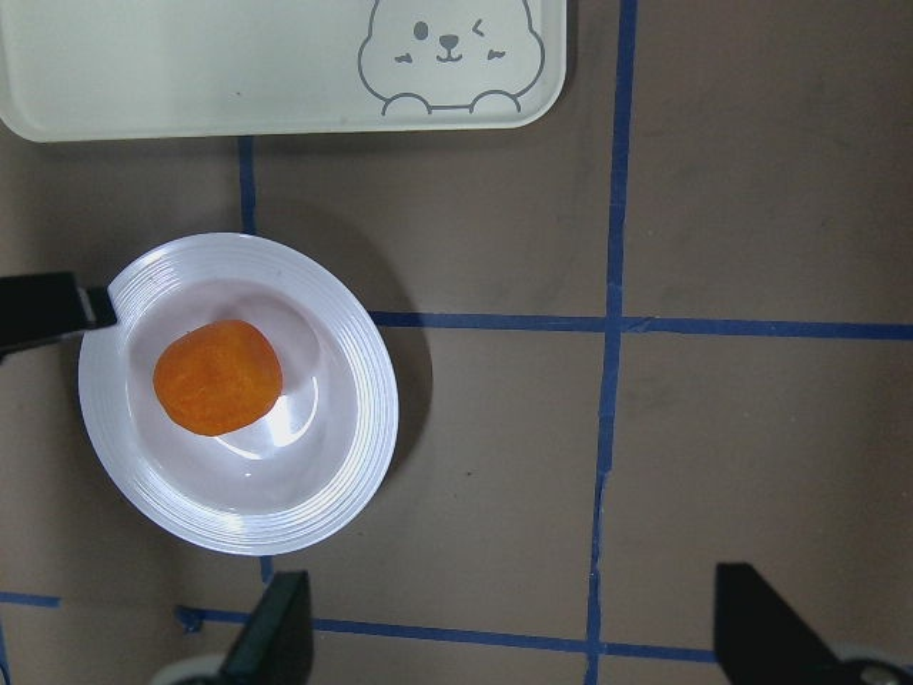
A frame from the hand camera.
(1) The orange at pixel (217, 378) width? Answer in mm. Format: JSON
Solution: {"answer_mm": 75}
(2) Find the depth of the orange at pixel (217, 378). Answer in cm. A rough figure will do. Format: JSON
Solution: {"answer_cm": 40}
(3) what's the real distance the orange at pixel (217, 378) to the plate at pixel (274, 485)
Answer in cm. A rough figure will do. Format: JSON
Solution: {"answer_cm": 11}
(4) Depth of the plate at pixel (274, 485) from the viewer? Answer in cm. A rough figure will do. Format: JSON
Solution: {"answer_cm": 47}
